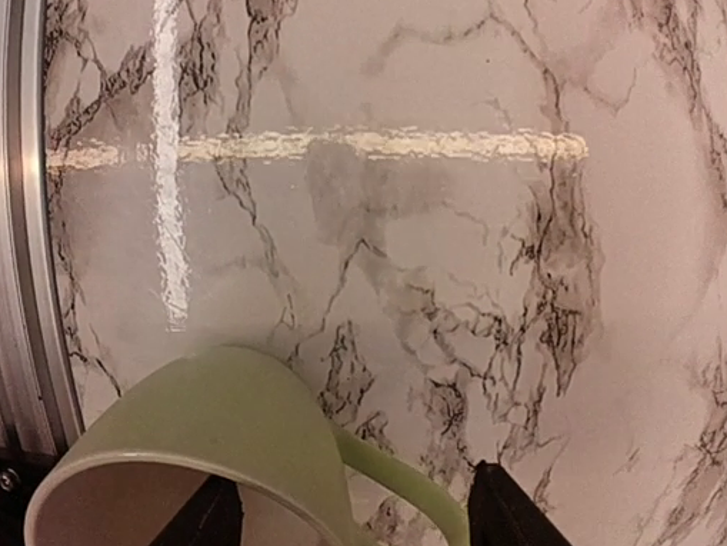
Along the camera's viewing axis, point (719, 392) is 21.1cm out.
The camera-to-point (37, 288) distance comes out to 17.5cm.
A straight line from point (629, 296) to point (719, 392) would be 9.4cm long.
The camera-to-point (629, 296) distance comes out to 19.4cm.
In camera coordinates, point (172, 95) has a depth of 16.3cm.
